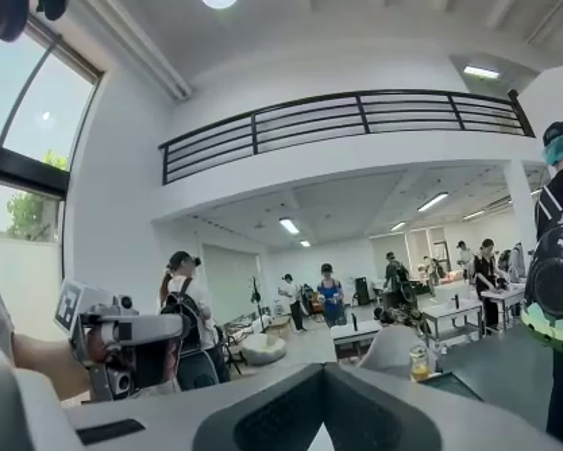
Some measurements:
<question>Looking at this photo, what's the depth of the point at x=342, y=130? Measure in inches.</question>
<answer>approximately 102.0 in</answer>
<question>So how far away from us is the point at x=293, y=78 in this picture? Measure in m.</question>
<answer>approximately 3.037 m</answer>
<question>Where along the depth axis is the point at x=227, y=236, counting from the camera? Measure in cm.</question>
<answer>approximately 498.4 cm</answer>
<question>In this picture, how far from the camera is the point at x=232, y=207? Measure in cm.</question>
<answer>approximately 358.0 cm</answer>
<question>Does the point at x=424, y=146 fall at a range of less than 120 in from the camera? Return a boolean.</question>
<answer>true</answer>
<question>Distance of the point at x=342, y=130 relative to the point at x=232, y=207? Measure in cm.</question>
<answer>approximately 211.2 cm</answer>
